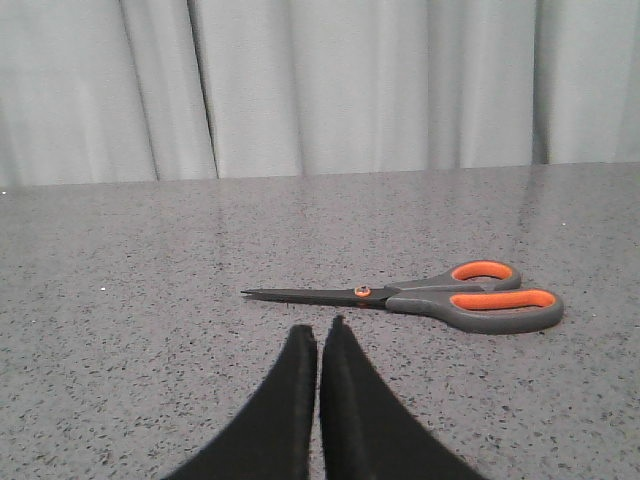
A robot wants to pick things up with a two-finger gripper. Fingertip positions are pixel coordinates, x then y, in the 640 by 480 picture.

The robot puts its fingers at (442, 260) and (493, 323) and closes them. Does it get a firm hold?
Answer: No

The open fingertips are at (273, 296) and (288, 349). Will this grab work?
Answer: No

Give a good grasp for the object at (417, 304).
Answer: [[388, 274], [417, 337]]

